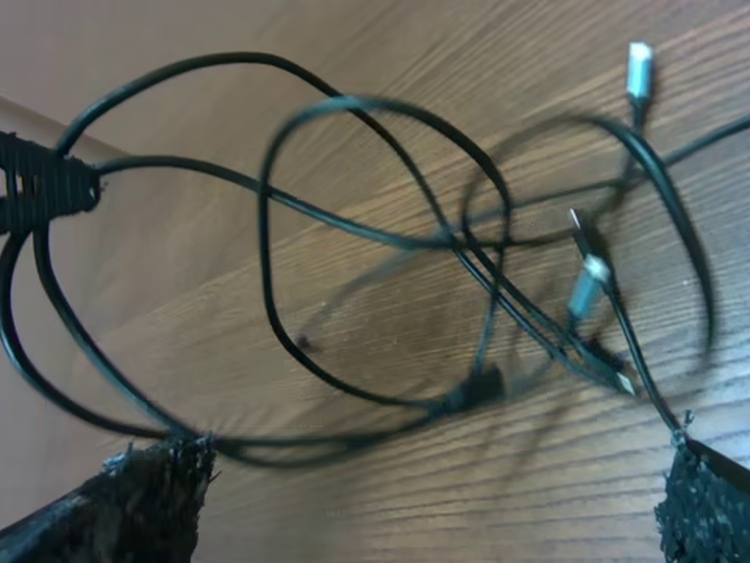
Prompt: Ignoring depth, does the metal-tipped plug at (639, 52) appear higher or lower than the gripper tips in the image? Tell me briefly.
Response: In the image, the metal-tipped plug at (639, 52) appears higher than the gripper tips.

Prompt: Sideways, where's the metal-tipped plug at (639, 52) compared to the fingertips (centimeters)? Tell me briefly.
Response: About 11.2 cm right, I think.

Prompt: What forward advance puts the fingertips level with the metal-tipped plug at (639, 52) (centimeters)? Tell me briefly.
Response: 24.7 cm.

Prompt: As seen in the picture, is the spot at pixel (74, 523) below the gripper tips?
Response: Yes.

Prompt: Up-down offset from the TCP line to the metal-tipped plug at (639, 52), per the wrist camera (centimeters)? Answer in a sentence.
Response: I'd say 6.9 cm up.

